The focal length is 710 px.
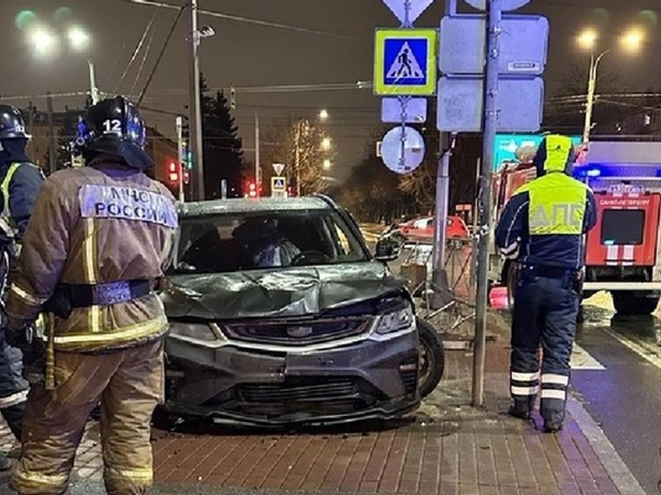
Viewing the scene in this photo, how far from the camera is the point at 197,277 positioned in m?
5.56

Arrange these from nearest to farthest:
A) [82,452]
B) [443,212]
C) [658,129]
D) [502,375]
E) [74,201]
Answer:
[74,201] → [82,452] → [502,375] → [443,212] → [658,129]

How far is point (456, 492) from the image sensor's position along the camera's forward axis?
161 inches

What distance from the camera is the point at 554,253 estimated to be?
5275mm

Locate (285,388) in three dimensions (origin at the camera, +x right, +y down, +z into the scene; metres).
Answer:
(-0.30, 0.96, 4.84)

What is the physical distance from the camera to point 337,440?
16.2 feet

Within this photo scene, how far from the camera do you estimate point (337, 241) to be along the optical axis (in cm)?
631

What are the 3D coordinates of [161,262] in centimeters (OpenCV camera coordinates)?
(-83, 7, 353)

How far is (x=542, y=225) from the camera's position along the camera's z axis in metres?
5.31

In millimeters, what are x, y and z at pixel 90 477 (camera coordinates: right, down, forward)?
(-1447, 1390, 4312)

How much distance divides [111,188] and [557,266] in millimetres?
3378

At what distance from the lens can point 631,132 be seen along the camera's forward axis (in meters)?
55.1

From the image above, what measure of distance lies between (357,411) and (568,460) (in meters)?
1.43

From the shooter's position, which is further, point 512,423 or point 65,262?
point 512,423

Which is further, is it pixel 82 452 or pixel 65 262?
pixel 82 452

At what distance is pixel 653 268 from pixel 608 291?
33.0 inches

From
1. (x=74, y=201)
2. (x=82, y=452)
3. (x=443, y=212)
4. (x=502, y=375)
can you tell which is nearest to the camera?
(x=74, y=201)

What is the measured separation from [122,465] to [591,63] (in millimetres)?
31129

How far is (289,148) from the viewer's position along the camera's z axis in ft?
210

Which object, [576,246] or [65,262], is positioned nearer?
[65,262]

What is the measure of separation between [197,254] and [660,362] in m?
5.35

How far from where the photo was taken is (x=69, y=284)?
10.7ft

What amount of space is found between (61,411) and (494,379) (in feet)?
14.7
